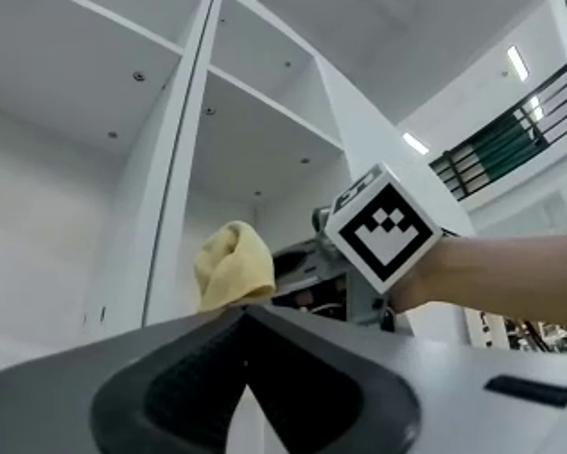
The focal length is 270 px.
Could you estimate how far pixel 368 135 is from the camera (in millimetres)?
1239

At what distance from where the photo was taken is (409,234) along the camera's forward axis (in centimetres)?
19.2

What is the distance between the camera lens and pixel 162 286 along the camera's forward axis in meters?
0.164

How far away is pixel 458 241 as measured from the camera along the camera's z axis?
8.56 inches

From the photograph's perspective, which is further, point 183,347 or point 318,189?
point 318,189

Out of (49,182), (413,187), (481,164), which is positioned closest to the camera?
(49,182)

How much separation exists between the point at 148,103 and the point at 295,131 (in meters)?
0.211

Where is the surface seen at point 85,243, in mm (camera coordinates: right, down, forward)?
(-277, 34, 327)

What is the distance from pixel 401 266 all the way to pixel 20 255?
0.424 m

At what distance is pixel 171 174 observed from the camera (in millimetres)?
196

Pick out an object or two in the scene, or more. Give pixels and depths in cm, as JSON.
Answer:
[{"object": "cloth", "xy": [232, 266], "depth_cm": 22.0}]

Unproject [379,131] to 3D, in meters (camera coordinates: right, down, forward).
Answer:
(0.527, -0.490, 1.376)

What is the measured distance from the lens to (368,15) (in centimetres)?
324.6

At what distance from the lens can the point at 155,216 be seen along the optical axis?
175mm

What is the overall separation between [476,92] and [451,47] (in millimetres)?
873

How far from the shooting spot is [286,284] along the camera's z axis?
22.6 cm

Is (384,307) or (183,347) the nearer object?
(183,347)

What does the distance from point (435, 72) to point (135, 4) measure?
15.132 feet
